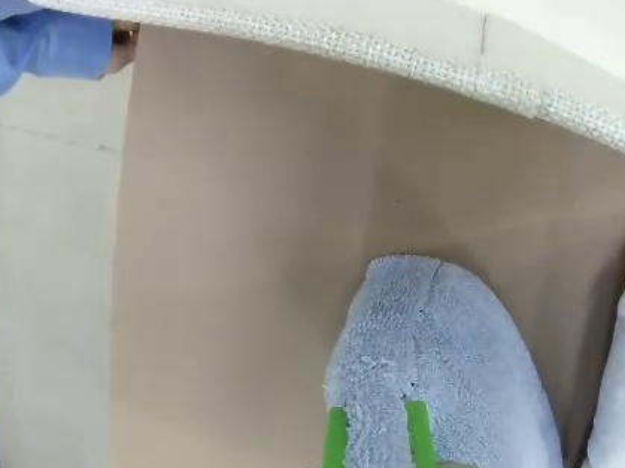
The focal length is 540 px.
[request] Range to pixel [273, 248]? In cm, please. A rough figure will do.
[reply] Its depth is about 28 cm.
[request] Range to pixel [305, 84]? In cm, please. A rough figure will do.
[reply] Its depth is about 25 cm.
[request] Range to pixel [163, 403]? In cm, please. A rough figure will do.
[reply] Its depth is about 33 cm.
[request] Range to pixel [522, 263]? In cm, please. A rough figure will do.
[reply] Its depth is about 25 cm.
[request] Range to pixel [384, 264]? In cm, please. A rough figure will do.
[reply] Its depth is about 24 cm.
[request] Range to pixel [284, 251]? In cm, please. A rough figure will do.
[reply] Its depth is about 28 cm.
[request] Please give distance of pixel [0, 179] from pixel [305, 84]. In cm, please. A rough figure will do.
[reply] roughly 143 cm
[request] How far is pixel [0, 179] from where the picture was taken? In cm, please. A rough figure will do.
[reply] Roughly 137 cm from the viewpoint.
